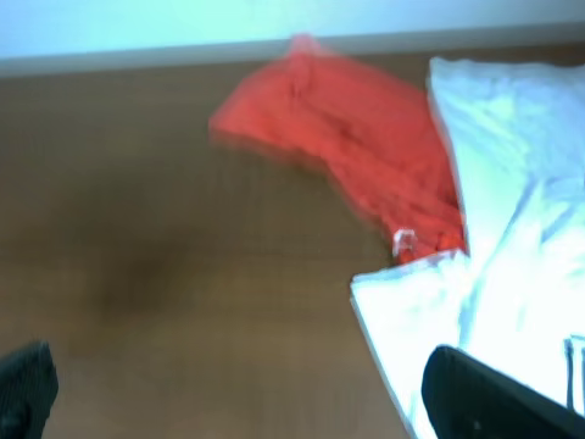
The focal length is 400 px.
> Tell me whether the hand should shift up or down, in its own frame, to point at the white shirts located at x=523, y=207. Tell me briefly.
It's down.
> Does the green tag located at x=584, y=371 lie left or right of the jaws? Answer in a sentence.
The green tag located at x=584, y=371 lies to the gripper's right.
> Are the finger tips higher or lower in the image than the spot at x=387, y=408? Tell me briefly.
The finger tips are higher in the image.
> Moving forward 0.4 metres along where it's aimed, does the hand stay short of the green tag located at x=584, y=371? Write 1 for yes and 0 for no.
0
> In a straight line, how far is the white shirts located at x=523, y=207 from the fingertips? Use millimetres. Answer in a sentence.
The gap between the jaw tips and the white shirts located at x=523, y=207 is about 439 millimetres.
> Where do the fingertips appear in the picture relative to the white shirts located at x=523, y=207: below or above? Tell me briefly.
In the picture, the fingertips are below the white shirts located at x=523, y=207.
